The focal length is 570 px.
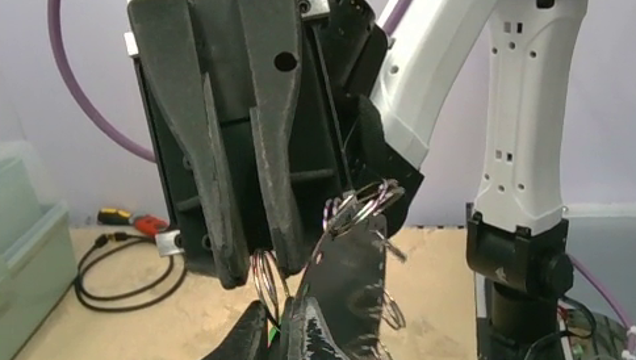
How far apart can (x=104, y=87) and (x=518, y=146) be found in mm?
670

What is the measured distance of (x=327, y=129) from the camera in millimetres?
210

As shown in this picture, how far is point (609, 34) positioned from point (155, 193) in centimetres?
72.0

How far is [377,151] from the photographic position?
319mm

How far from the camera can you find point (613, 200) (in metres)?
0.797

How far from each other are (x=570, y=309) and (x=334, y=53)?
45.1cm

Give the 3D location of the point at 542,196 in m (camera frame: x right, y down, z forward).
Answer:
(0.185, 0.014, 0.467)

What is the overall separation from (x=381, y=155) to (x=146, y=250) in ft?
2.042

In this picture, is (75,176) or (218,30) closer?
(218,30)

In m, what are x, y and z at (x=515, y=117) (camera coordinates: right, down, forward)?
(0.157, -0.049, 0.453)

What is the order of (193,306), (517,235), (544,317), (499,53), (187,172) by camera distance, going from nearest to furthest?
(187,172) → (499,53) → (517,235) → (544,317) → (193,306)

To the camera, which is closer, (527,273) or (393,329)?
(527,273)

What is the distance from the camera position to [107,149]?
94.7cm

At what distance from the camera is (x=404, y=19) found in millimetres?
367

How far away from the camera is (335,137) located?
21.5 cm

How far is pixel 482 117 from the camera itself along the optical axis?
0.788 metres

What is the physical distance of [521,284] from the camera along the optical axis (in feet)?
1.597

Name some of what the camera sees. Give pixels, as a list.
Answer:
- keyring (356,206)
